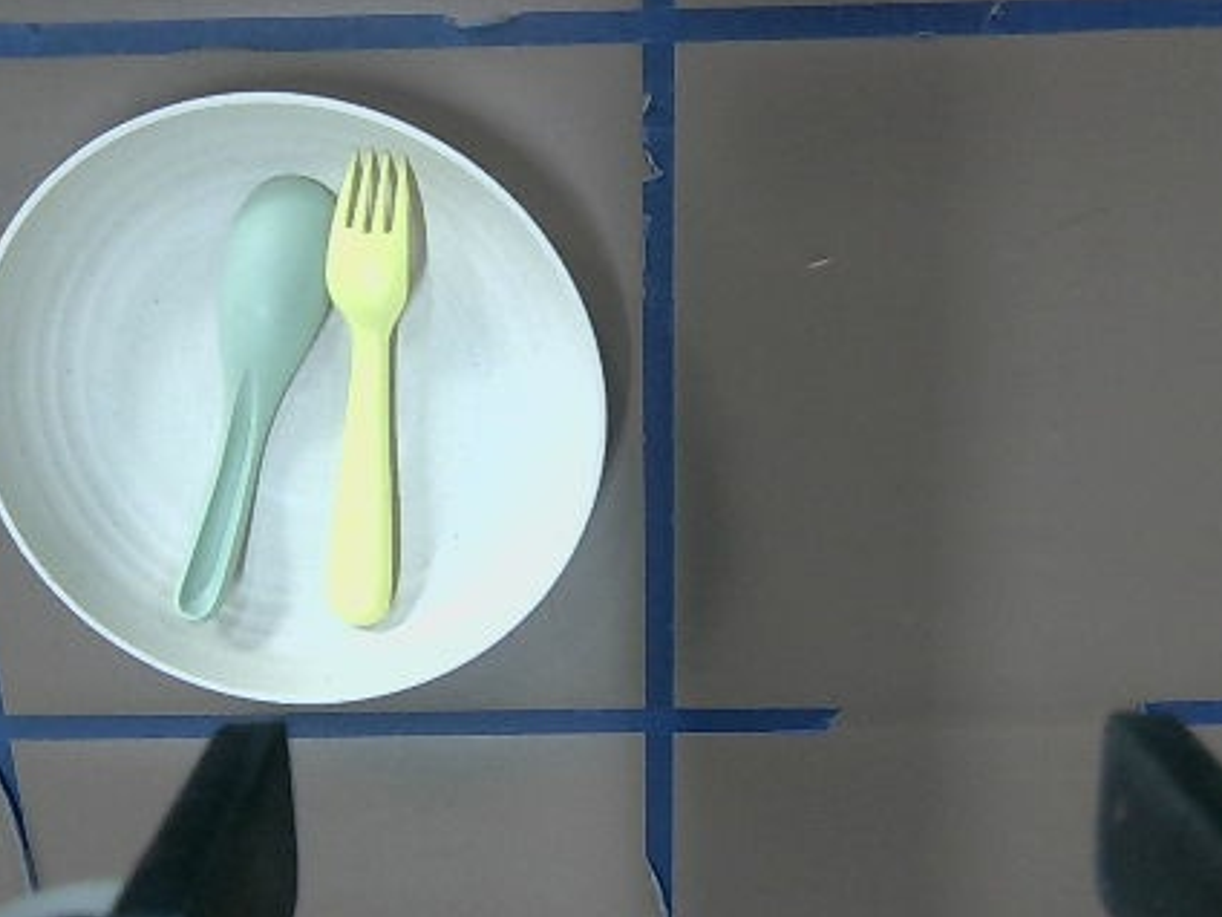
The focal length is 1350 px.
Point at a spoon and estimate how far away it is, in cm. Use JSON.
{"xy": [275, 301], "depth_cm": 41.4}
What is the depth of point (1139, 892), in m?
0.13
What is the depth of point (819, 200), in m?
0.42
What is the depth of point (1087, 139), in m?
0.41
